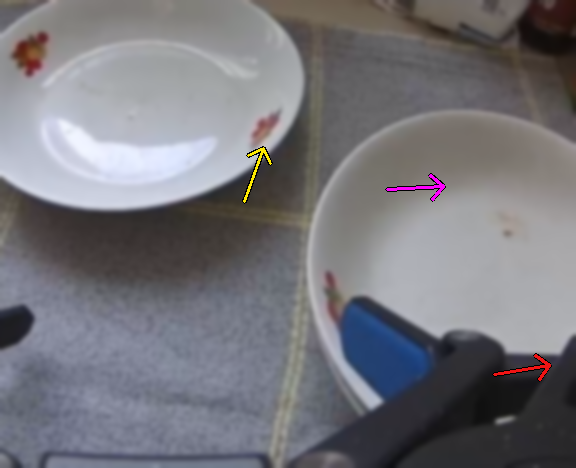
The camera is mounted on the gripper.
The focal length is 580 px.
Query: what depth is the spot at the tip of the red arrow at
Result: Maybe 9.3 centimetres.
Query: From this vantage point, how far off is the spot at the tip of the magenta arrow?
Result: It's 28.7 centimetres away.
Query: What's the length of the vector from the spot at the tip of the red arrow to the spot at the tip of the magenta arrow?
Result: They're about 20.2 centimetres apart.
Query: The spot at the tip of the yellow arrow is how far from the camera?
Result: The depth is 26.7 centimetres.
